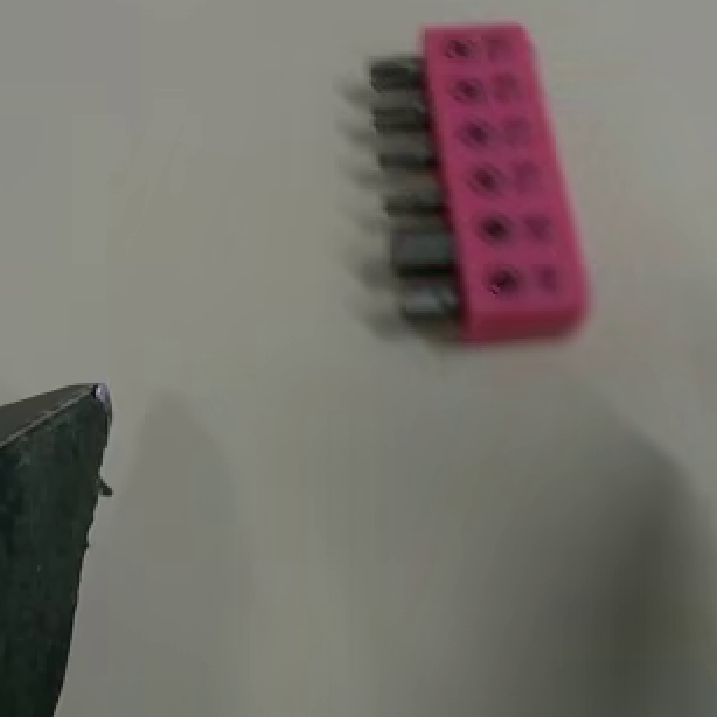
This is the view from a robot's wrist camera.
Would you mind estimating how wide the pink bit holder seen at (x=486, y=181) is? About 2.6 centimeters.
